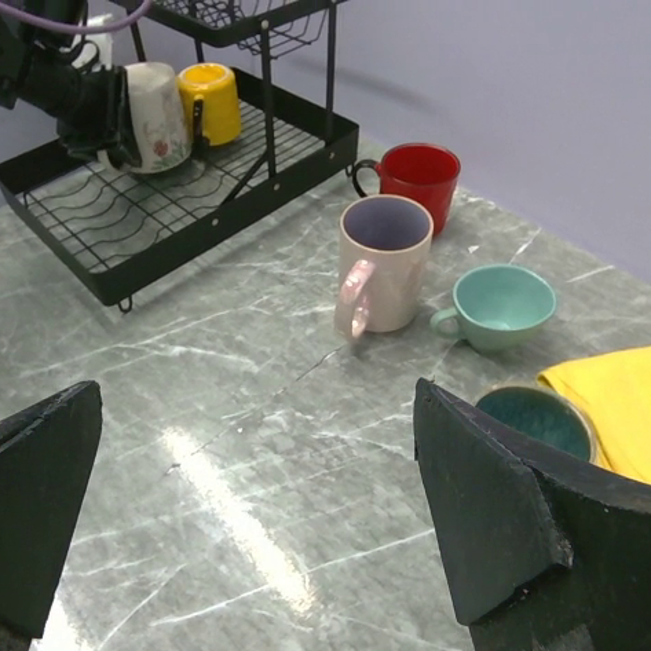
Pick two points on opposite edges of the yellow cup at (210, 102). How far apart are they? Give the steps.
True size ~ 11.1 cm
Edge pixels: (203, 64), (219, 146)
Size in the image = sqrt((219 - 203)**2 + (146 - 64)**2) = 84 px
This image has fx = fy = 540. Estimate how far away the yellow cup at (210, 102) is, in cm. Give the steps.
Depth = focal length * true size / size in the image = 540 * 11.1 / 84 = 71.4 cm
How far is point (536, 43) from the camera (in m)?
0.561
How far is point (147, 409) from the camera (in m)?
0.527
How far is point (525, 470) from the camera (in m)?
0.083
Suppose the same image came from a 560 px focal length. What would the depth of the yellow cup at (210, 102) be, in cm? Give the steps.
Depth = focal length * true size / size in the image = 560 * 11.1 / 84 = 74.0 cm
